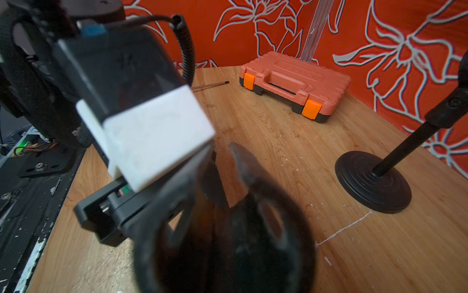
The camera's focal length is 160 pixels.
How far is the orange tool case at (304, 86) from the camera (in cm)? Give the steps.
Real span ≈ 26.4 cm
Edge pixels: (247, 63), (339, 101)
Span in pixels = √((339 − 247)² + (101 − 63)²) = 100 px
Depth = focal length × real span ÷ span in pixels = 160 × 26.4 ÷ 100 = 42.2 cm
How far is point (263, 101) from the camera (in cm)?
46.4
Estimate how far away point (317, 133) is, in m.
0.384
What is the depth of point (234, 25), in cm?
57.5
